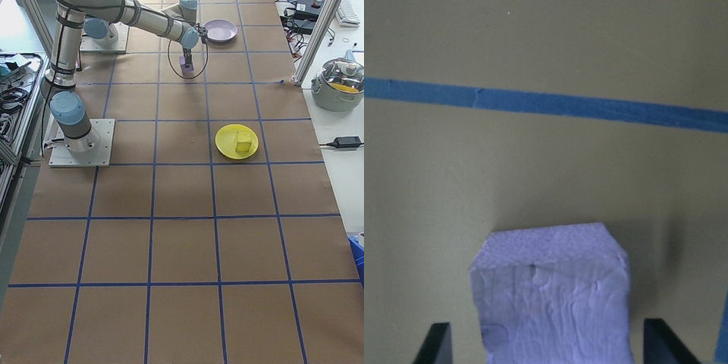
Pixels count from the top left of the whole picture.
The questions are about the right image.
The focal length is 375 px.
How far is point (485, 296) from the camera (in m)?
0.134
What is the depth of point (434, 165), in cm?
18.6
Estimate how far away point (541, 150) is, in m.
0.183
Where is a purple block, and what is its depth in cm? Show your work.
Position in the image: (551, 312)
Opposite edges: (478, 316), (626, 305)
Apparent size = sqrt((626 - 478)^2 + (316 - 305)^2) = 148 px
Real size: about 5.3 cm
Distance = focal length * real size / apparent size = 375 * 5.3 / 148 = 13.4 cm
